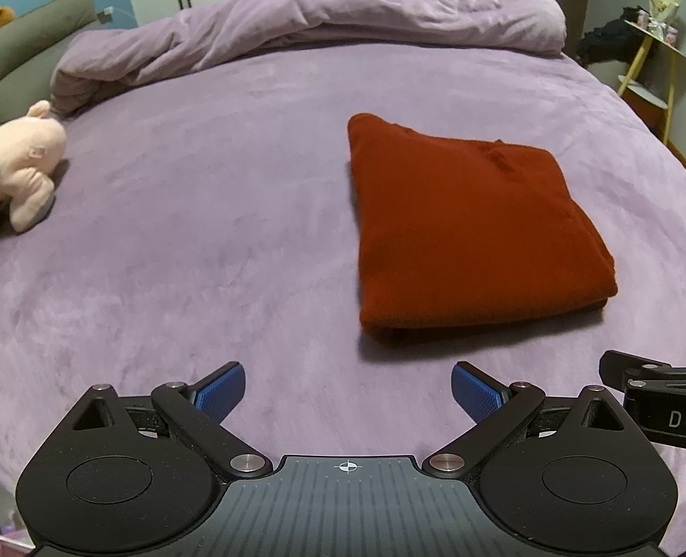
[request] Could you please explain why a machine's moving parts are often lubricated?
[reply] Lubrication reduces friction and wear between the moving parts.
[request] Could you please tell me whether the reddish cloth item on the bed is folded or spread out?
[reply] Folded
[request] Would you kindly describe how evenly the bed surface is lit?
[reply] The bed is lit fairly evenly, with only soft shadows.
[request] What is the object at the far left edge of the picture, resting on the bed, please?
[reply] A pale pink plush toy
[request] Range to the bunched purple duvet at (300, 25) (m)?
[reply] 0.681 m.
